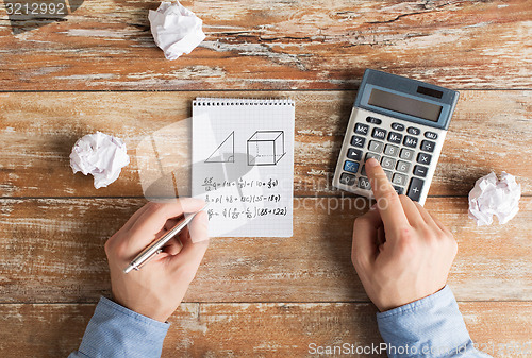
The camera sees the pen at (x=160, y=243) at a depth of fifty-five centimetres.
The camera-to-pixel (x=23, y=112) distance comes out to sixty-one centimetres.
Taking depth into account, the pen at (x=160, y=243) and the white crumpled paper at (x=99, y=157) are twelve centimetres apart.
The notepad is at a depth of sixty-one centimetres.
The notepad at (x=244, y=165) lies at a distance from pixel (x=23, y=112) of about twenty-five centimetres.
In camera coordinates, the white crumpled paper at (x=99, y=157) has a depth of fifty-nine centimetres.
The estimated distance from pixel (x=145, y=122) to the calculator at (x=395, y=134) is twenty-seven centimetres.
